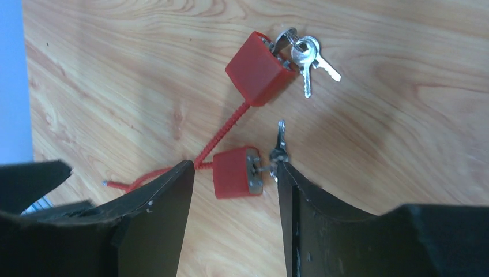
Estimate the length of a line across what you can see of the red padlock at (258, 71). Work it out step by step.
Actual size ≈ 3.5 cm
Edges: (240, 48), (276, 94)
Size in the image = √((276 - 240)² + (94 - 48)²) = 58 px
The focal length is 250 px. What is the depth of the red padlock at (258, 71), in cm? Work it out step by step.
Depth = focal length · actual size / size in the image = 250 · 3.5 / 58 = 15.1 cm
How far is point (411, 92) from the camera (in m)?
0.12
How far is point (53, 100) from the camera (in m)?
0.35
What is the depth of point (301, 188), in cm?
9.6
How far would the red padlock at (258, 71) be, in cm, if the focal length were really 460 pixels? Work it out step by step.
Depth = focal length · actual size / size in the image = 460 · 3.5 / 58 = 27.8 cm
